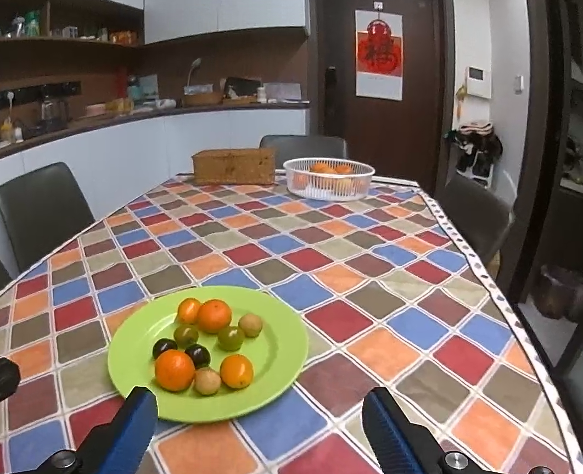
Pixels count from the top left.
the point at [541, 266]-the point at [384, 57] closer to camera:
the point at [541, 266]
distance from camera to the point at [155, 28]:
1.76 m
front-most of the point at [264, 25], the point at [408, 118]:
the point at [264, 25]
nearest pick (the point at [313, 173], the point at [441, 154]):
the point at [313, 173]
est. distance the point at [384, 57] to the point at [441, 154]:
0.79 m
